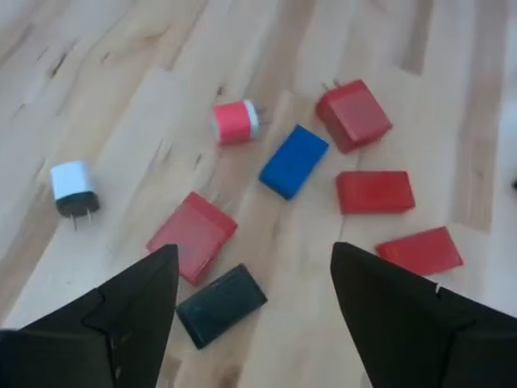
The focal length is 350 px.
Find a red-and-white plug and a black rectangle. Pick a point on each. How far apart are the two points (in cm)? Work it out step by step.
Red-and-white plug: at (235, 122), depth ≈ 29.6 cm
Black rectangle: at (221, 305), depth ≈ 25.3 cm
Offset in the image plane ≈ 14.2 cm
Depth offset = 29.6 - 25.3 = 4.3 cm
Distance = sqrt(offset in the image plane^2 + depth offset^2) = sqrt(14.2^2 + 4.3^2) = 14.8 cm
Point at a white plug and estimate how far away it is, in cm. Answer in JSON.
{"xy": [75, 189], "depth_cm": 25.9}
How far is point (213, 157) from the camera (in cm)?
31.3
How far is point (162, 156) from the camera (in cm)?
30.8
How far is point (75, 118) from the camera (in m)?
0.313
